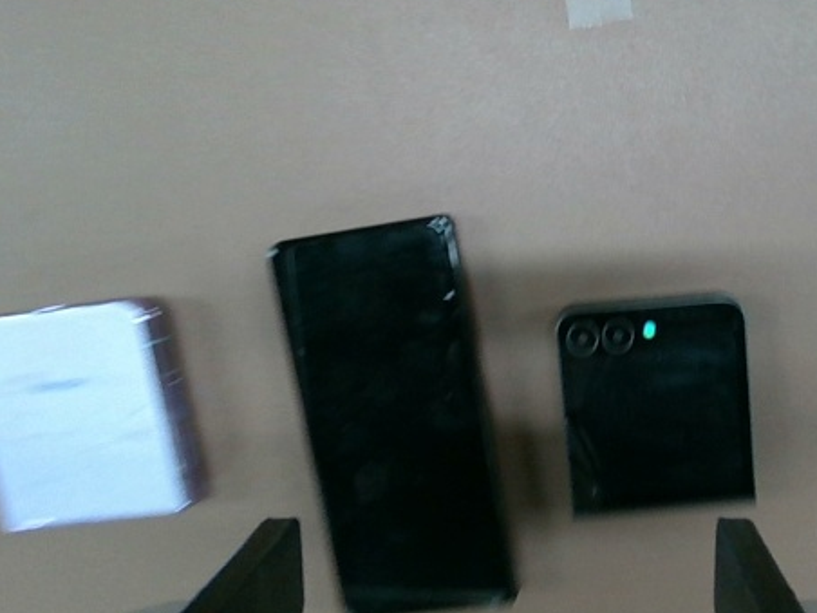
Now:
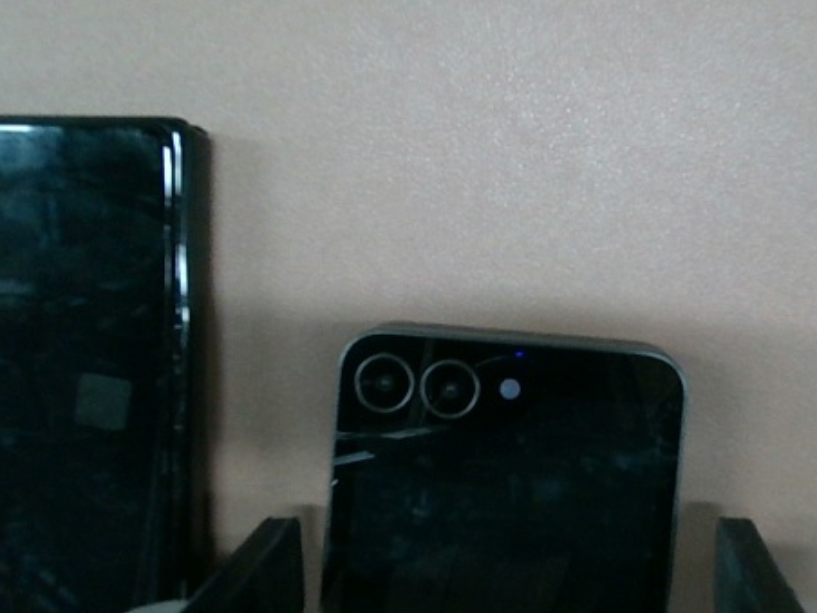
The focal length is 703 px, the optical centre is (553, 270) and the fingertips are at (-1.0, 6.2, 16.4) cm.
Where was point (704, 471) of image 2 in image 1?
[762, 373]
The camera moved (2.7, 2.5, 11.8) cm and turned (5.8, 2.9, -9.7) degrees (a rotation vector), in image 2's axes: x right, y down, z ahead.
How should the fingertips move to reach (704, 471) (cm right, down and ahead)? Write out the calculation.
Match in image 1: (762, 373)
Lens distortion: small
Without the rotation = (762, 373) rotated by (-5.8, -2.9, 9.7) degrees = (702, 476)
Disparity in y = 476 - 471 = 5 px, too small to triangulate
Depth by eye ≈ 15.8 cm
Right of the camera = (x - centre x) · depth / focal length = (704 - 553) · 15.8 / 703 = 3.4 cm
Down from the camera = (y - centre y) · depth / focal length = (471 - 270) · 15.8 / 703 = 4.5 cm
From the fingertips = (right, down, depth) - fingertips = (3.4, 4.5, 15.8) - (-1.0, 6.2, 16.4) = (4.4, -1.7, -0.6) cm
Would the fingertips close on that exact spot? maybe
